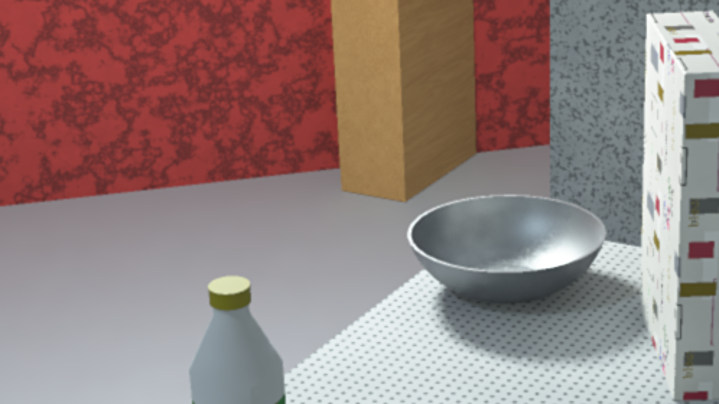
Give me the depth of the box at pixel (698, 202).
Options: 2.71 meters | 1.28 meters
=> 1.28 meters
Straight-line distance, the bowl at pixel (507, 246) to point (571, 309)?
Options: 0.07 meters | 0.14 meters
=> 0.14 meters
What's the distance between the box at pixel (698, 202) and point (530, 224)?
Options: 0.18 meters | 0.08 meters | 0.38 meters
=> 0.38 meters
Which one is farther, camera-wise: point (715, 29) or point (575, 286)?
Options: point (575, 286) | point (715, 29)
=> point (575, 286)
How much greater is the camera distance to point (530, 224) than to point (220, 289)?
Options: 0.26 meters | 1.17 meters | 0.55 meters
=> 0.55 meters
distance camera the bowl at pixel (507, 246)
Options: 1.05 meters | 0.68 meters | 1.64 meters | 0.43 meters
=> 1.64 meters
